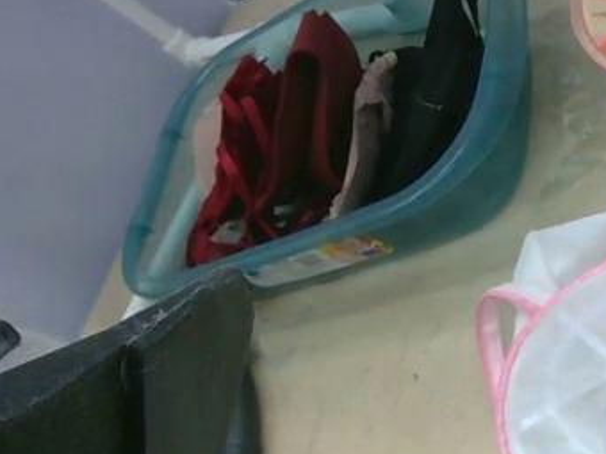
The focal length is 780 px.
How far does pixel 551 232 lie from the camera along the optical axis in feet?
1.36

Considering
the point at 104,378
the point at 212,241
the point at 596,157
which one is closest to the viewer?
the point at 104,378

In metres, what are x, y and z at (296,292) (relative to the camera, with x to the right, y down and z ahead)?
(-0.002, 0.050, 0.616)

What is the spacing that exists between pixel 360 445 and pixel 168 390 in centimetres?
39.6

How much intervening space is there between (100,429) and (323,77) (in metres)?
0.43

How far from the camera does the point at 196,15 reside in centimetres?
101.3

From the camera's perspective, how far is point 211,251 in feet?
2.01

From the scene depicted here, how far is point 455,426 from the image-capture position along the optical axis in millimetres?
445

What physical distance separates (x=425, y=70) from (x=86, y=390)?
0.44 m

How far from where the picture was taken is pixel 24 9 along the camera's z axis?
0.88 meters

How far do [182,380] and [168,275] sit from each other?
1.773 feet

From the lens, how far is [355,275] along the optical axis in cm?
57.3

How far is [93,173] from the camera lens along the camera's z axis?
0.91m

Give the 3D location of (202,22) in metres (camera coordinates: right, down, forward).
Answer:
(-0.120, -0.257, 1.016)

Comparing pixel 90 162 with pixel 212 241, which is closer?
pixel 212 241

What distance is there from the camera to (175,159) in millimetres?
717

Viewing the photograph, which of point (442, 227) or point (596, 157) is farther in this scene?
point (442, 227)

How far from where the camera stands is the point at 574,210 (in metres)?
0.45

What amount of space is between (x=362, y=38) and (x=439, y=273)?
26.4 cm

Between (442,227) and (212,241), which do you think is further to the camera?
(212,241)

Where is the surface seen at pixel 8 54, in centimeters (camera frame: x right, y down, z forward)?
(-29.1, -17.7, 86.6)

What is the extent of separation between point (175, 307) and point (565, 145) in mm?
407

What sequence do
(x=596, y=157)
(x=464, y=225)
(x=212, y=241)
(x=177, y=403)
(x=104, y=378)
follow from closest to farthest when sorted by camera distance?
(x=104, y=378) < (x=177, y=403) < (x=596, y=157) < (x=464, y=225) < (x=212, y=241)
